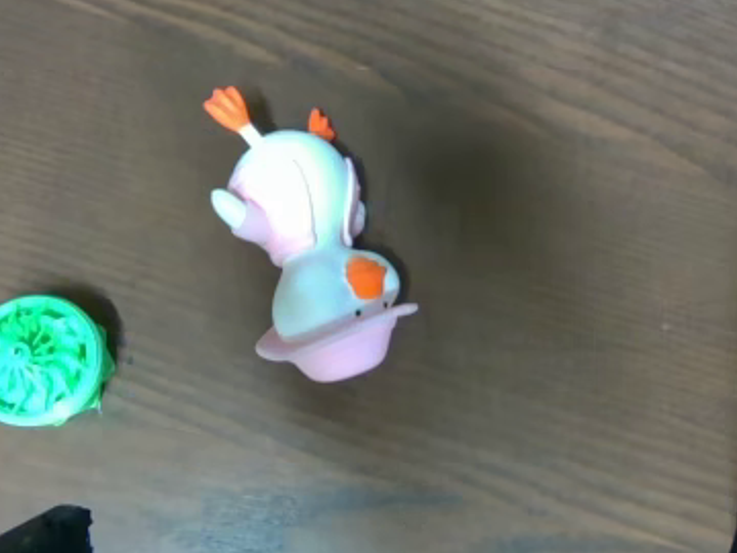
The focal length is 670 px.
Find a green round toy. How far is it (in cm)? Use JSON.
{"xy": [39, 367], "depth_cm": 25.7}
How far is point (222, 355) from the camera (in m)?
0.293
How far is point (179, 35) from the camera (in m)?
0.326
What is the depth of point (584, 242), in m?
0.322
